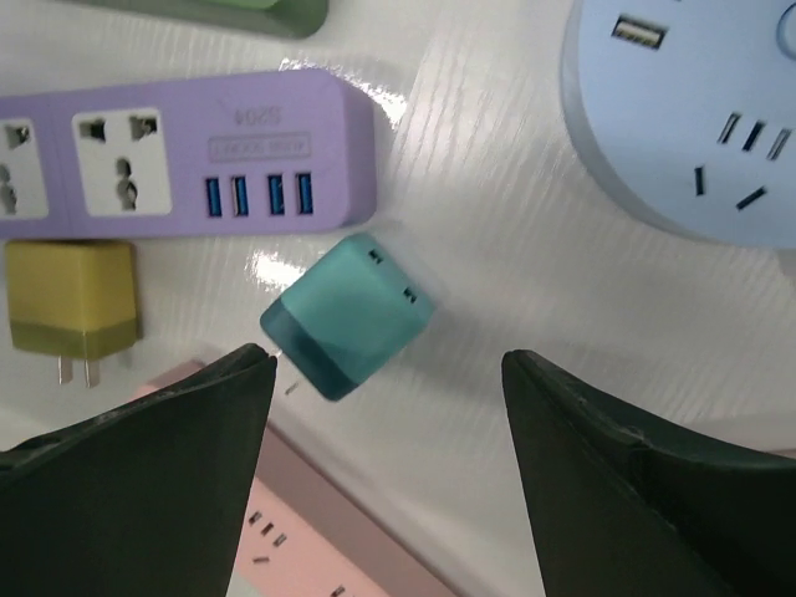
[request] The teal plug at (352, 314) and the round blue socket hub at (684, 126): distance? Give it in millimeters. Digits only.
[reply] 108
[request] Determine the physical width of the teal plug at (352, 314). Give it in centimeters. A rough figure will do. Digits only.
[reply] 5
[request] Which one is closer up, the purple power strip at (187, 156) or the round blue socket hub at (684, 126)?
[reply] round blue socket hub
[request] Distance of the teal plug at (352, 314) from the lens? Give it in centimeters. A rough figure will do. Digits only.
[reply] 16
